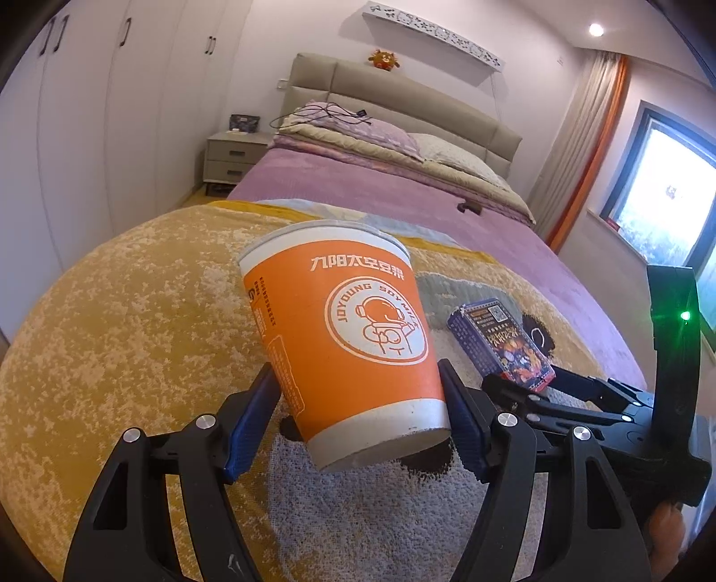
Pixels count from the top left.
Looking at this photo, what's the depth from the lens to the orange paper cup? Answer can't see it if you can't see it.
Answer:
Around 8.8 centimetres
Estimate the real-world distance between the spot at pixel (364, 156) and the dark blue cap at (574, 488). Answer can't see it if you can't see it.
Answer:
can't see it
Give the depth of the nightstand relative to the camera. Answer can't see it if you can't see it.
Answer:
Around 158.2 centimetres
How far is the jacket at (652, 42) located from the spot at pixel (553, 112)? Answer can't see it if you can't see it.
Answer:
can't see it
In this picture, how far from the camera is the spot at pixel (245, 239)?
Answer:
Around 21.2 centimetres
